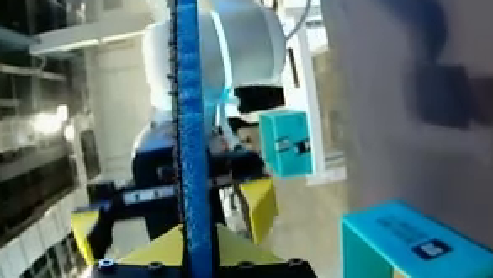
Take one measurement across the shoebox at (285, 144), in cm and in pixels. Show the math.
Actual size ≈ 29.8 cm
Opposite edges: (281, 111), (289, 176)
Apparent size = sqrt((289 - 281)^2 + (176 - 111)^2) = 65 px
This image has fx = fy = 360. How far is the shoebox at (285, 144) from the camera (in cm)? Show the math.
Distance from the camera = focal length * actual size / apparent size = 360 * 29.8 / 65 = 165.0 cm
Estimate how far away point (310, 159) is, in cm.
153.6
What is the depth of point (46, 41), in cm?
742.8
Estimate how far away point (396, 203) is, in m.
0.666
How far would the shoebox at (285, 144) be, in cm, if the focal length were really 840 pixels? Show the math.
Distance from the camera = focal length * actual size / apparent size = 840 * 29.8 / 65 = 385.1 cm
